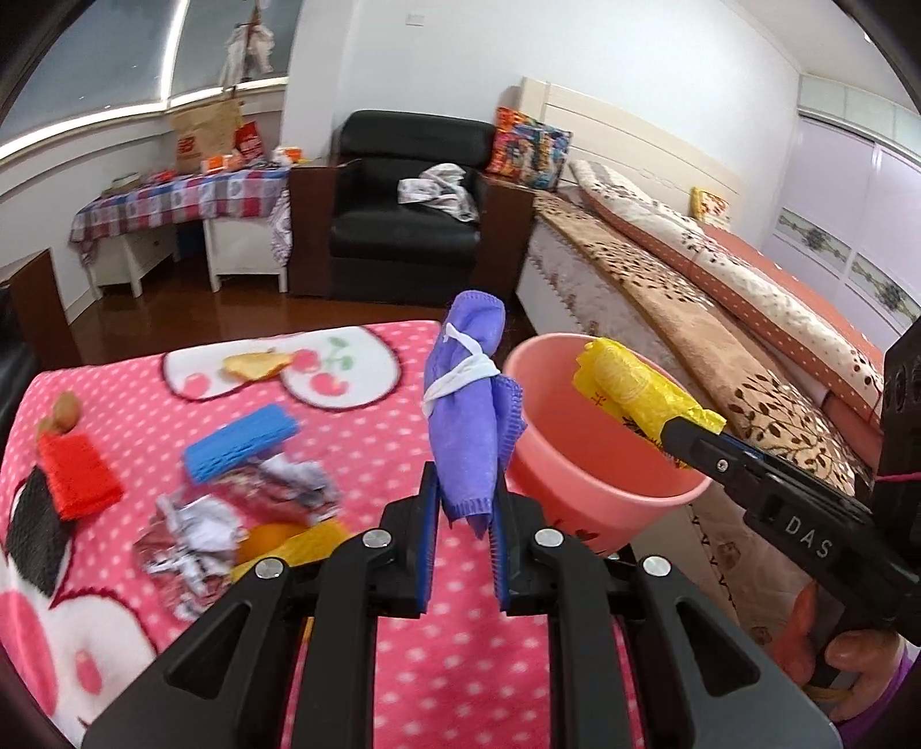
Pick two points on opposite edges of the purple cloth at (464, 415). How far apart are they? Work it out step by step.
Actual size ≈ 3.5 cm
Edges: (427, 423), (522, 404)
Size in the image = √((522 − 427)² + (423 − 404)²) = 97 px
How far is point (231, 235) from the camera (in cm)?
113.2
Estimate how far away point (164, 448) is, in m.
0.203
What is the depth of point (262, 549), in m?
0.167
